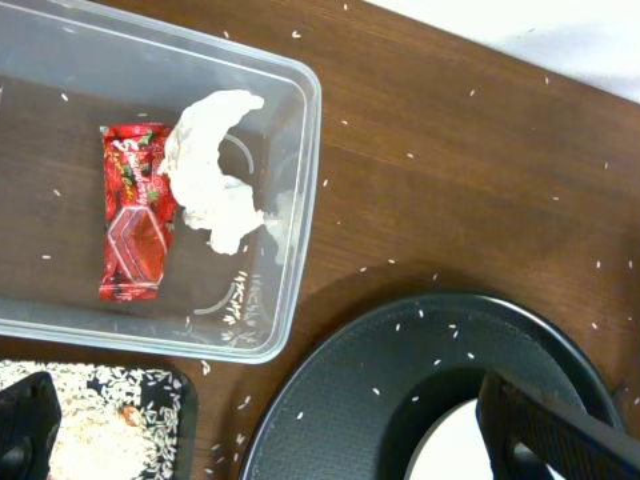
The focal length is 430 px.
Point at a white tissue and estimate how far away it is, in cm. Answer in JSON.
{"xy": [212, 195], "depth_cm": 32.5}
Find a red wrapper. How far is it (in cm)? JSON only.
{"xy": [139, 195], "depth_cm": 32.5}
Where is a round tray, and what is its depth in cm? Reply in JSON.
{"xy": [399, 366], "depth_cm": 36.2}
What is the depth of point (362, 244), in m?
0.374
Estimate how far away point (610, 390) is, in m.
0.412
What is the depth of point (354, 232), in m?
0.374
